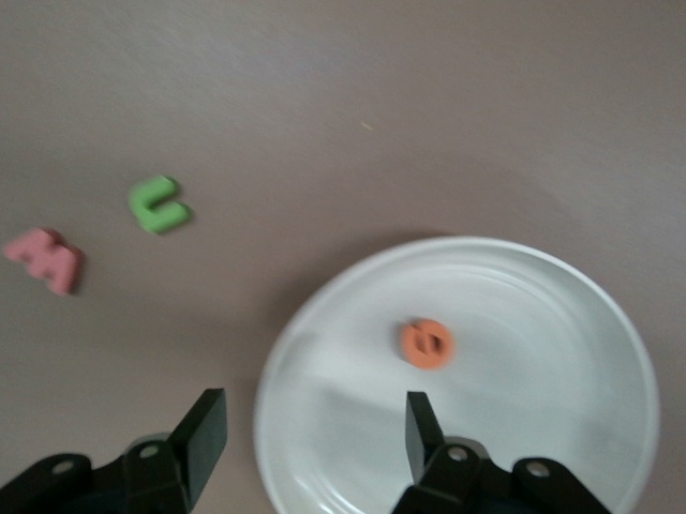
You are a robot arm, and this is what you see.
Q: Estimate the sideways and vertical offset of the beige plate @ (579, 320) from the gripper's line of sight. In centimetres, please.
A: 12.9 centimeters right and 2.3 centimeters up to line up with the beige plate @ (579, 320).
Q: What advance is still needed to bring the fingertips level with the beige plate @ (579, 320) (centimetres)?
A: Still 4.6 centimeters.
